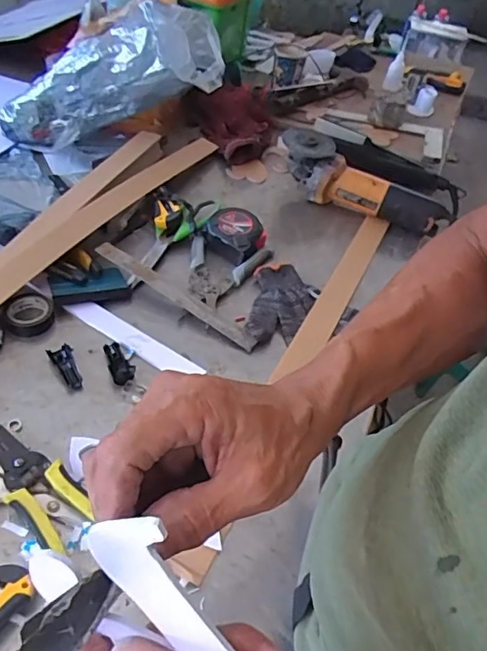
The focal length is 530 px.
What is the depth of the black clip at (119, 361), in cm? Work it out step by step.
Endpoints: (112, 342), (127, 384)
Actual size ≈ 5.1 cm
Size in the image = √((127 − 112)² + (384 − 342)²) = 45 px
Distance from the camera = focal length × actual size / size in the image = 530 × 5.1 / 45 = 60.1 cm
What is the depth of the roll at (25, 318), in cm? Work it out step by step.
Endpoints: (2, 315), (54, 315)
Actual size ≈ 6.4 cm
Size in the image = 54 − 2 = 52 px
Distance from the camera = focal length × actual size / size in the image = 530 × 6.4 / 52 = 65.2 cm
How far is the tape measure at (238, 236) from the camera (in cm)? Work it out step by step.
Endpoints: (216, 211), (251, 256)
Actual size ≈ 8.4 cm
Size in the image = √((251 − 216)² + (256 − 211)²) = 57 px
Distance from the camera = focal length × actual size / size in the image = 530 × 8.4 / 57 = 78.1 cm
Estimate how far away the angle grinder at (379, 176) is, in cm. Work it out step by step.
Endpoints: (283, 147), (458, 203)
Actual size ≈ 29.7 cm
Size in the image = √((458 − 283)² + (203 − 147)²) = 184 px
Distance from the camera = focal length × actual size / size in the image = 530 × 29.7 / 184 = 85.5 cm
